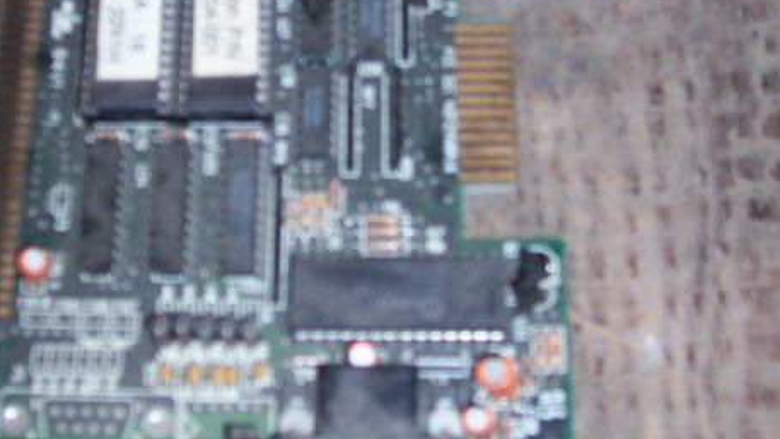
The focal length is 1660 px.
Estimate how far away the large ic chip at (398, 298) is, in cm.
29.0
